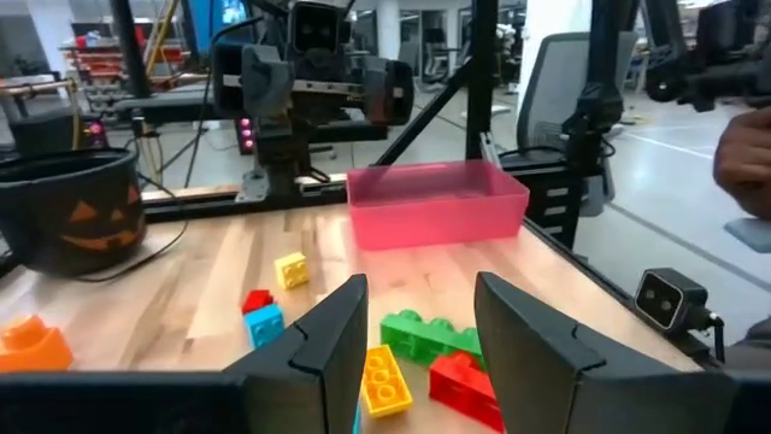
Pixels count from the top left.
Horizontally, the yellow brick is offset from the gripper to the left.
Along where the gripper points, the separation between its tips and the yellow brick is 31.0 centimetres.
